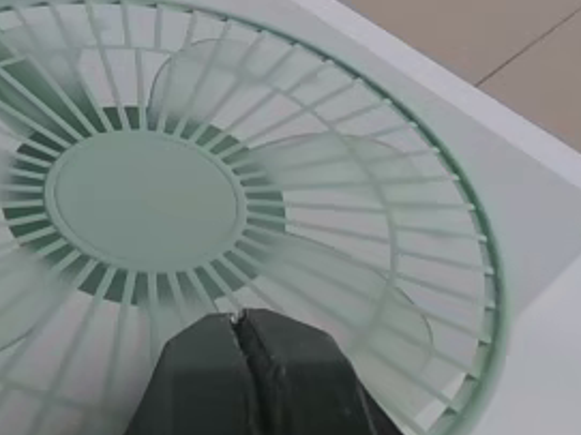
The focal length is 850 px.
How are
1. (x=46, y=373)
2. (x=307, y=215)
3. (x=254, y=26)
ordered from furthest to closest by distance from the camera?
(x=254, y=26)
(x=307, y=215)
(x=46, y=373)

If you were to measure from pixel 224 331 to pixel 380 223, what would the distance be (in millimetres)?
47

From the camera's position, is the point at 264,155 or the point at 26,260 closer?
the point at 26,260

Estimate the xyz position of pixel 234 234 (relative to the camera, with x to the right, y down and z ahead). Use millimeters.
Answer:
(-8, 3, 126)

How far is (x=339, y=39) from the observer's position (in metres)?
0.169

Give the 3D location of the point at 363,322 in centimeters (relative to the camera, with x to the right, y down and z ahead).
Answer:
(1.0, 1.5, 12.0)

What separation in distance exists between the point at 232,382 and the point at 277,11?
112mm

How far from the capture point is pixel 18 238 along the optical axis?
11.5cm

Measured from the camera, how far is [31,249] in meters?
0.115

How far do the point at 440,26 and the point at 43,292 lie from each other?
285mm

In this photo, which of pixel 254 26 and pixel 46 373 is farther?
pixel 254 26

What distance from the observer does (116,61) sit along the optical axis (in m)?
0.149

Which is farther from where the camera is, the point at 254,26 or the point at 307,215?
the point at 254,26

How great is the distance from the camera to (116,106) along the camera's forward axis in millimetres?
140

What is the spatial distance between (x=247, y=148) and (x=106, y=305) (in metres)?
0.041

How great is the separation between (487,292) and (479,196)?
0.072 feet

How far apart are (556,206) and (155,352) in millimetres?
78

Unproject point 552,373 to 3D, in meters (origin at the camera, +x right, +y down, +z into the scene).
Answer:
(0.037, 0.022, 0.122)

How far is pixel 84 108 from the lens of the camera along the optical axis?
139 mm

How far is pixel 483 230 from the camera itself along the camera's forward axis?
14.1 centimetres

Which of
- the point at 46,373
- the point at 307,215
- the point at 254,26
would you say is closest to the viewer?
the point at 46,373

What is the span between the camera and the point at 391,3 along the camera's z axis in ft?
1.208

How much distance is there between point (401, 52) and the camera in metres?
0.171
